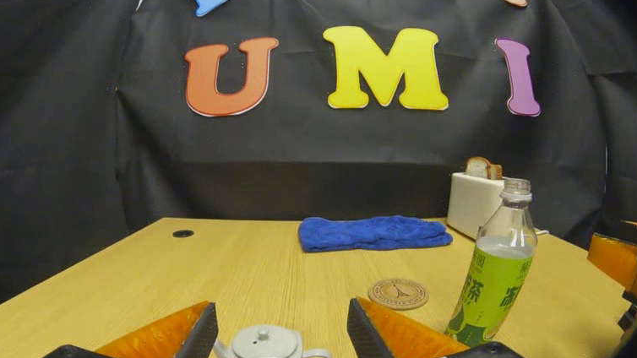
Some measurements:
What distance separates the tabletop at x=264, y=267 from the camera? Report lengths in inches. Tell me briefly. It's 17.2 inches away.
Let me know whether pixel x=272, y=34 is farther from the camera than 20 inches. True or false? true
What's the distance to pixel x=387, y=70 from the camera position? Report lengths in inches. Tell me briefly. It's roughly 27.8 inches from the lens.
Which is nearest the camera out of pixel x=334, y=324 and pixel x=247, y=228? Tell me briefly. It's pixel x=334, y=324.
Depth to pixel x=61, y=282, please. Report lengths in inches. Tell me briefly. Maybe 10.0 inches.
I need to know if pixel x=438, y=63 is closer than 60 inches to the camera. True or false? true
From the tabletop at x=264, y=267, how far is pixel x=334, y=324? Report lengths in inches. Tell me briefly. roughly 8.0 inches
Where along the depth axis is pixel x=250, y=290, counting from the camera? Report lengths in inches. Tell me briefly. Close to 13.7 inches.
